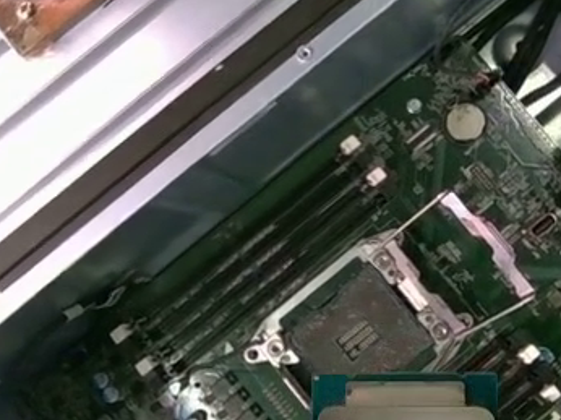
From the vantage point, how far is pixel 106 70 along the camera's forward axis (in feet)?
1.238

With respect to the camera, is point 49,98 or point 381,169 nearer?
point 381,169

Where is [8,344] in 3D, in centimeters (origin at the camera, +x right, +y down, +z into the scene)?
(-10.9, 5.4, 27.7)

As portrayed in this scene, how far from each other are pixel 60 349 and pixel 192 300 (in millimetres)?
68

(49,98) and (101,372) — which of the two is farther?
(49,98)

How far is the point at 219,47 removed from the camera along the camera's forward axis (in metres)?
0.366

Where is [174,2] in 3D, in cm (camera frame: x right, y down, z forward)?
(-5.9, -11.8, 37.5)

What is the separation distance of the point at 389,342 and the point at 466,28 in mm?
174

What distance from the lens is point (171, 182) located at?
194mm

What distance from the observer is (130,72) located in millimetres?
375

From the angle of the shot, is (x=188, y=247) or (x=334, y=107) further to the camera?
(x=188, y=247)

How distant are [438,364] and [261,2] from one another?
0.722 feet

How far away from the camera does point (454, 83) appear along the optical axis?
1.080ft

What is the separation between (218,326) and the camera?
0.338 m

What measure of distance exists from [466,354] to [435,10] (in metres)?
0.171

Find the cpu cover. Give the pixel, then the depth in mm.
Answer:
[498, 252], 307 mm

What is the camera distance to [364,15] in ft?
0.614

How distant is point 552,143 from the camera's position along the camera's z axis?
320 millimetres
